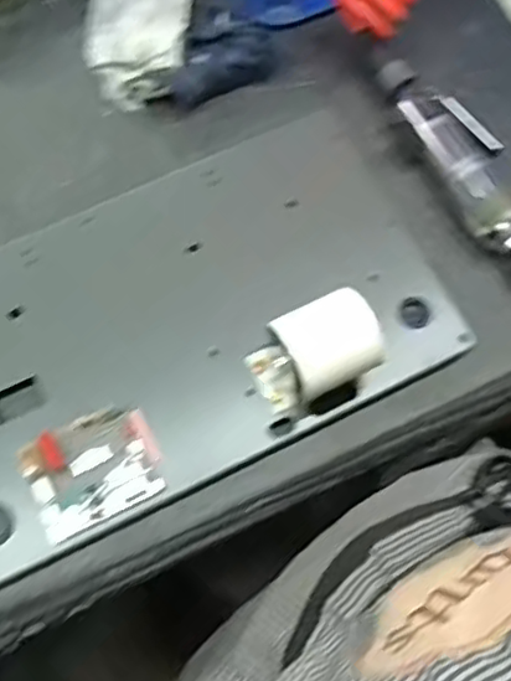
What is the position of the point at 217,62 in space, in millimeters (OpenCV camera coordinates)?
(-33, -236, 626)

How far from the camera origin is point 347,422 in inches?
21.49

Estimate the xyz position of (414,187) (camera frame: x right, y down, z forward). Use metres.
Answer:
(0.131, -0.126, 0.613)

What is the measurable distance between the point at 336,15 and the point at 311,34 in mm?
26

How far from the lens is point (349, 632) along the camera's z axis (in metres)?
0.318

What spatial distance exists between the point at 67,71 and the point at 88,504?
1.249 ft

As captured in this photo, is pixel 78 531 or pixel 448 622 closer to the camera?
pixel 448 622

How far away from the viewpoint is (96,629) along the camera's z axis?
4.108 ft

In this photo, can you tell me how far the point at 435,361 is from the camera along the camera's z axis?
0.560m

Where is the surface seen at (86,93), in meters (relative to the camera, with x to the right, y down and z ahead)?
(-0.149, -0.216, 0.639)

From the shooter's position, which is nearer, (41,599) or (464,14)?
(41,599)

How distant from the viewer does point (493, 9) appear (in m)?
0.707

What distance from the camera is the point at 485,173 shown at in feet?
1.925

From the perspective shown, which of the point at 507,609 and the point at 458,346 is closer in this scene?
the point at 507,609

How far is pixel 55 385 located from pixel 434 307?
30.0 cm

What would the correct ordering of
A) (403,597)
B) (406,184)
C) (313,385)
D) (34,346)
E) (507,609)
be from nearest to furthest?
(507,609), (403,597), (313,385), (34,346), (406,184)

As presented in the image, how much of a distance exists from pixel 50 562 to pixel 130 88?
392 millimetres

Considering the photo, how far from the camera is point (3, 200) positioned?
1.942 feet

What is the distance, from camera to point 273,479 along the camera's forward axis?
53.6 centimetres

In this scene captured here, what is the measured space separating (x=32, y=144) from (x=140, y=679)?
100.9cm

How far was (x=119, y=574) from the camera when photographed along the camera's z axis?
0.516 meters

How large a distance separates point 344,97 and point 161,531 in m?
0.396

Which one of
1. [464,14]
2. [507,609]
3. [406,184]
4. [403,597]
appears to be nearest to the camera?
[507,609]
